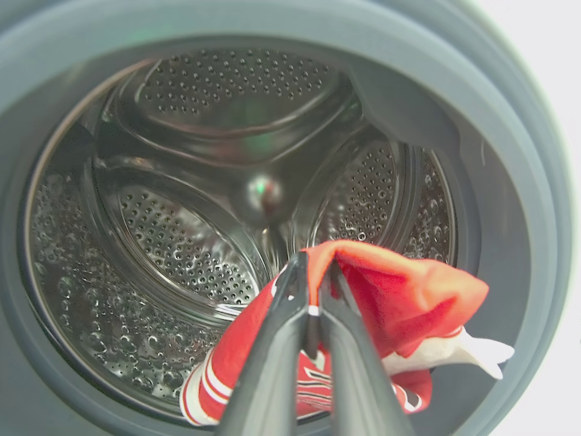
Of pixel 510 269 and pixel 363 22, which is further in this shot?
pixel 510 269

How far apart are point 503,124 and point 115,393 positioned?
281mm

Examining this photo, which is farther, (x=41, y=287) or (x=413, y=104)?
(x=41, y=287)

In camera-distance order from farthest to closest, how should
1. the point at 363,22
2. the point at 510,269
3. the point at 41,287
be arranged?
the point at 41,287 > the point at 510,269 > the point at 363,22

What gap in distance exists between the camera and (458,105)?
0.10 meters

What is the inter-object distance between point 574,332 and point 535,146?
4.84 inches

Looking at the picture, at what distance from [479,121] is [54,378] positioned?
267 millimetres

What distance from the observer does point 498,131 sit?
104mm

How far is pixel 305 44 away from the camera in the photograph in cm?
9.8

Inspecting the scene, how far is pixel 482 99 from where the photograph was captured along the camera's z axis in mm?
98

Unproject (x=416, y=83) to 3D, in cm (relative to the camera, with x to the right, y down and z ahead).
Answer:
(4.8, -5.1, 10.9)

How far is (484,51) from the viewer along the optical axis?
3.72 inches

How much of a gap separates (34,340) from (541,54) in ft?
0.96

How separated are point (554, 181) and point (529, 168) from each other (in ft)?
0.06

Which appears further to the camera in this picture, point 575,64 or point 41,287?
point 41,287

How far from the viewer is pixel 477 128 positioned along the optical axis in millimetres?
105

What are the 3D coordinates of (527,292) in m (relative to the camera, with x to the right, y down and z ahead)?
(0.116, 0.037, 0.135)

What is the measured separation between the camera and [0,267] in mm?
166

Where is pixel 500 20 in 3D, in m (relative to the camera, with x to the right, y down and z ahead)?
(0.072, -0.069, 0.093)

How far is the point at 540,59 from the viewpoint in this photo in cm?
9.9

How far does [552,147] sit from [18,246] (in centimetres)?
27.7

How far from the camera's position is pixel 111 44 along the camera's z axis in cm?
9.7

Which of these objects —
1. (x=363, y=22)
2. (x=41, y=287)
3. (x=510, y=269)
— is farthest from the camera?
(x=41, y=287)
